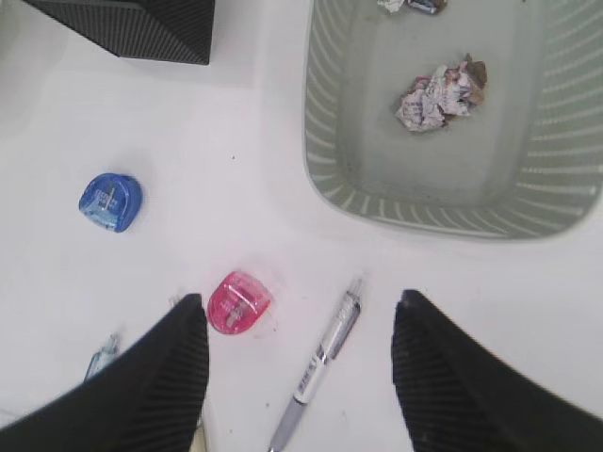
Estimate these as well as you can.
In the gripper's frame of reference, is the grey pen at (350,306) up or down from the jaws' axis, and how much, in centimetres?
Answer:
12.0cm down
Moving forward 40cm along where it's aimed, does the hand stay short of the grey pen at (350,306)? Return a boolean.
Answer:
False
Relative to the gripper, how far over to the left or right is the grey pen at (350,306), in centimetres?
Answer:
3.8cm right
